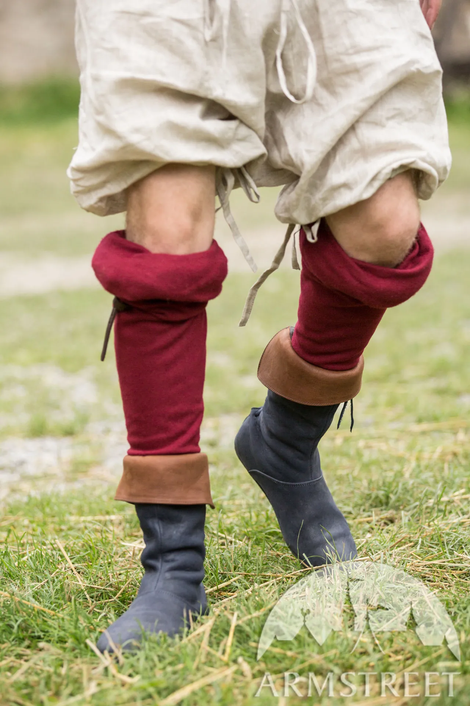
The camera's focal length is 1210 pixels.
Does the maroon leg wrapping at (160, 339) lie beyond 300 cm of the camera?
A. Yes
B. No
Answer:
B
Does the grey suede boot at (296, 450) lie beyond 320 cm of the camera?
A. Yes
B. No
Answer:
B
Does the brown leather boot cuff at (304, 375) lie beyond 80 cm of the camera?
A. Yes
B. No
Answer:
A
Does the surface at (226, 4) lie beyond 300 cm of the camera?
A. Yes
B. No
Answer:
B
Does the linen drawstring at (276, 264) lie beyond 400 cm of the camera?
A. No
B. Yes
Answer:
A
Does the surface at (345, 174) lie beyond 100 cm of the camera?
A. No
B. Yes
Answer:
B
